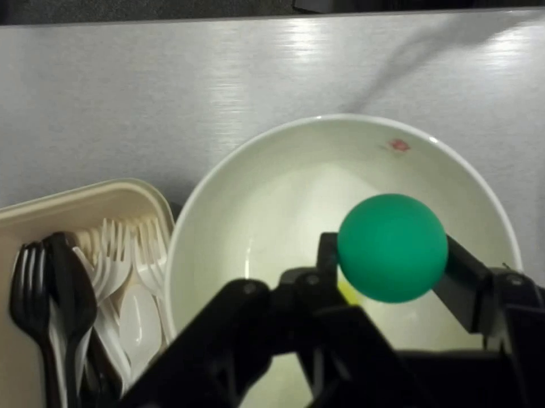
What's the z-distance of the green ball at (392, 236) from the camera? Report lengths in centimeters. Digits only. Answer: 14
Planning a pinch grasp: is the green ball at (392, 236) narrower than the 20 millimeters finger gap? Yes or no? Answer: no
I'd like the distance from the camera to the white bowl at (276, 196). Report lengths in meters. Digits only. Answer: 0.26
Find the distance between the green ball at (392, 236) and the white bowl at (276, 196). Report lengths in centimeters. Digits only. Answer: 12
